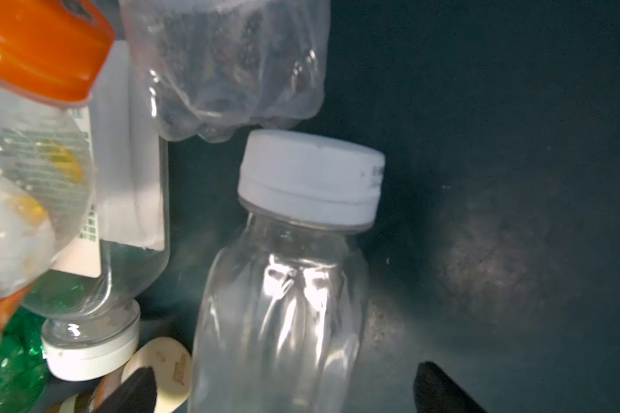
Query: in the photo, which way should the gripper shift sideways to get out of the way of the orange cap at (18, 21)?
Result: right
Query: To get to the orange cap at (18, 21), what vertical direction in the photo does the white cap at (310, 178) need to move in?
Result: up
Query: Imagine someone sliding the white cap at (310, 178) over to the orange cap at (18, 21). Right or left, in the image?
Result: left
